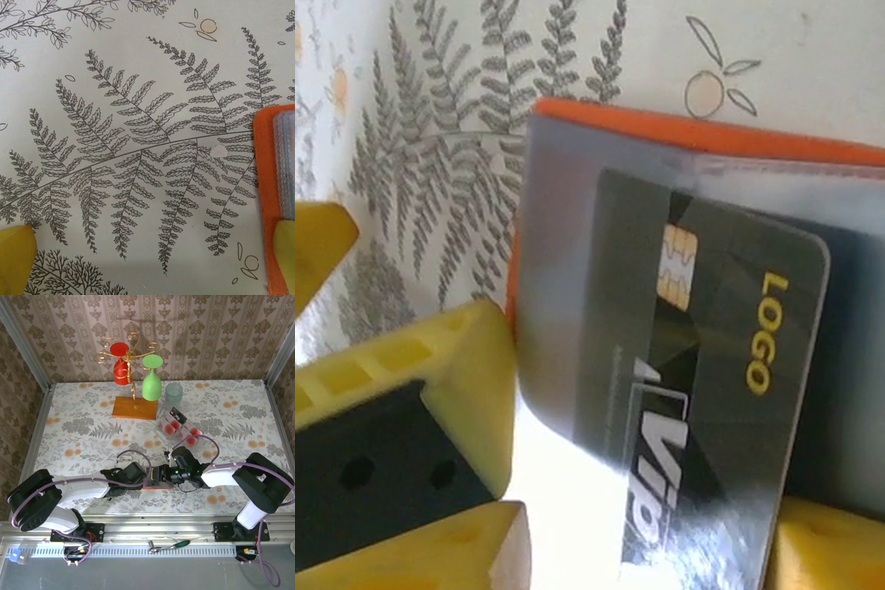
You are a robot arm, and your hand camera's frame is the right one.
fingertips to the dark credit card at <714, 336> along approach axis ... 11 mm
the dark credit card at <714, 336> side relative to gripper (left/right) ... right
Vertical TCP aim correction toward the dark credit card at <714, 336> (wrist cam) ... up
